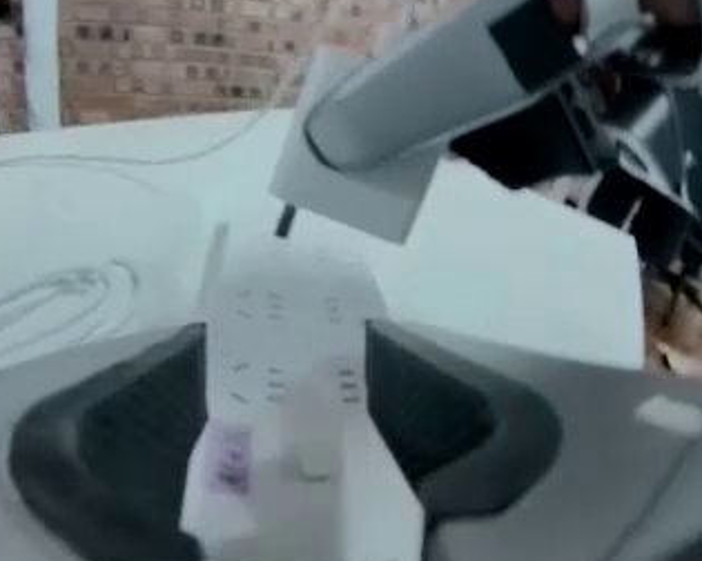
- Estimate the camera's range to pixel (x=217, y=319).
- 15.0 cm
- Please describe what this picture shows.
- A gripper with dark pads holds a pale object with slot-like markings over a white table, while a grey and white mechanical arm reaches in from the upper right and a brick-patterned surface is visible in the background.
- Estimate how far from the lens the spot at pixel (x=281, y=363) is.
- 14.2 cm
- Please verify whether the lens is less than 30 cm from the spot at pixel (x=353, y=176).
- Yes
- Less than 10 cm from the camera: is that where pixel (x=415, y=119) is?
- Yes
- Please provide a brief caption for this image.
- Gripper holding a pale slotted object above a white table
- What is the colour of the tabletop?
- The tabletop is white.
